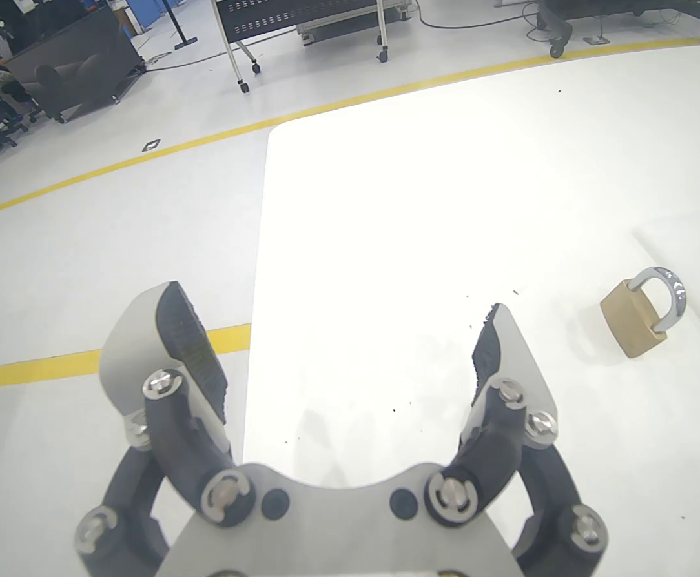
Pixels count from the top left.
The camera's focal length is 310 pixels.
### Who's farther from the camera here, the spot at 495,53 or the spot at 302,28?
Farther: the spot at 302,28

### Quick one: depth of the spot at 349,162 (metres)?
0.372 m.

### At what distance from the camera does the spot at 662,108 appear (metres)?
Looks like 0.334 m.

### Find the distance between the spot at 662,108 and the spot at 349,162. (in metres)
approx 0.374 m

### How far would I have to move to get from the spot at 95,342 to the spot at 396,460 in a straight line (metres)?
Straight line: 1.386 m.

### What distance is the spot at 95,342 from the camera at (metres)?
It's about 1.138 m away.

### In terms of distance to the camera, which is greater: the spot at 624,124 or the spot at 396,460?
The spot at 624,124 lies farther out.

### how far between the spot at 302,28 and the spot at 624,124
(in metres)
That's roughly 2.918 m.

